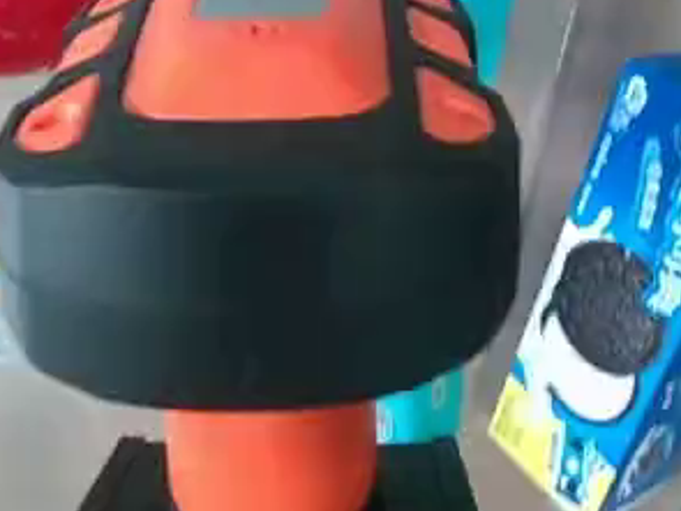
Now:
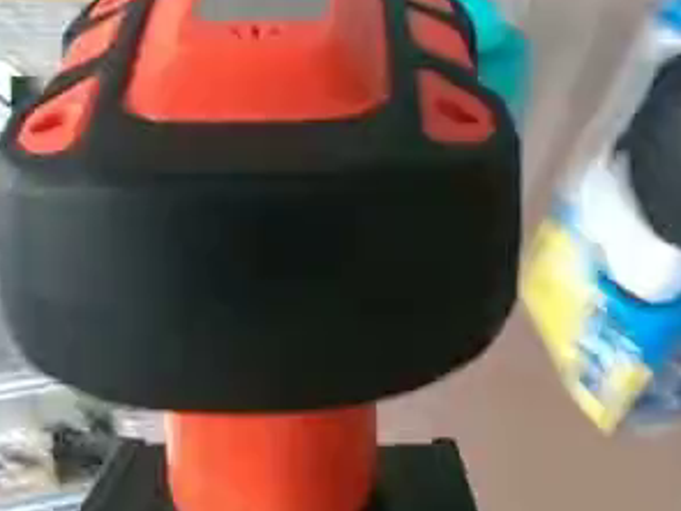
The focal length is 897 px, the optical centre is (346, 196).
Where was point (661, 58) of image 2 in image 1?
[567, 248]
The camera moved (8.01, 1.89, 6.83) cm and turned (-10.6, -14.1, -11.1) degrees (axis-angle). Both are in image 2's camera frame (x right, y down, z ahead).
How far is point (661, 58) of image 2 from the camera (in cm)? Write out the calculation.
Match in image 1: (567, 248)
Lens distortion: small
Corrected for the turn = (567, 248) rotated by (10.6, 14.1, 11.1) degrees = (822, 147)
Parallax in x = 822 − 661 = 161 px
Pixels from centre = 822 − 346 = 476 px
Depth = (focal length × move right − pixels from centre × move ahead) / parallax = (897 × 8.01 − 476 × 6.83) / 161 = (7184.97 − 3251.08) / 161 = 3933.89 / 161 = 24.4 cm
